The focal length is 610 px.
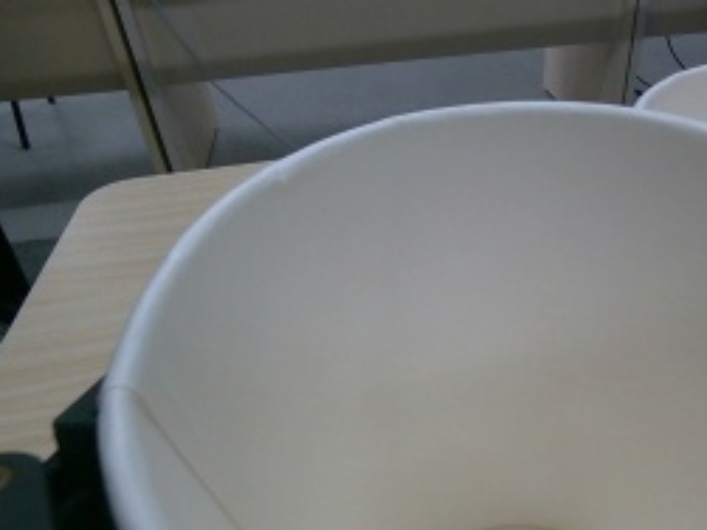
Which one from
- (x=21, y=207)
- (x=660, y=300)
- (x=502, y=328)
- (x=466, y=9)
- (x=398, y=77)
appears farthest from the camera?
(x=398, y=77)

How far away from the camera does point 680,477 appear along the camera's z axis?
108 millimetres

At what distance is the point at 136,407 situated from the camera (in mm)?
72

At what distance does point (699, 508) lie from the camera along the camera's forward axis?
0.103 meters

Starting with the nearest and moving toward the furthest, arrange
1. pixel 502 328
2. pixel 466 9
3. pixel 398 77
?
1. pixel 502 328
2. pixel 466 9
3. pixel 398 77

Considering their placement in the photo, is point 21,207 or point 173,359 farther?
point 21,207

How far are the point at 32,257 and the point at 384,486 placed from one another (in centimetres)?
167.4

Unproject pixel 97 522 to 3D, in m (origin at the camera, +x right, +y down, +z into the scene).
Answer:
(-0.028, 0.028, 0.071)

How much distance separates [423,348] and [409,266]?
2.0 cm

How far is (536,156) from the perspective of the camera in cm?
10.2

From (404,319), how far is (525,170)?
0.036 meters

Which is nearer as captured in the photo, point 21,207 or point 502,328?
point 502,328

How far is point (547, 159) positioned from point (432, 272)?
30mm

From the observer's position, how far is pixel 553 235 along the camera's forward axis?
0.358 feet

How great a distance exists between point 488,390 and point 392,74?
2270 mm

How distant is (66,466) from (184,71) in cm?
161.3

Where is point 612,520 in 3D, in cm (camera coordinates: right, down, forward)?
(6.1, 6.0, 13.5)

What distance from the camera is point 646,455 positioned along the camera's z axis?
117 mm

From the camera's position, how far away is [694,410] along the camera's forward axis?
0.328ft

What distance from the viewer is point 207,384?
84 millimetres

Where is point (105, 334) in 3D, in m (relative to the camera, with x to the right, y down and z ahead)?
(-0.099, 0.028, 0.265)

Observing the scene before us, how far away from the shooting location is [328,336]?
0.342 feet

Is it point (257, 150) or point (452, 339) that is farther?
point (257, 150)
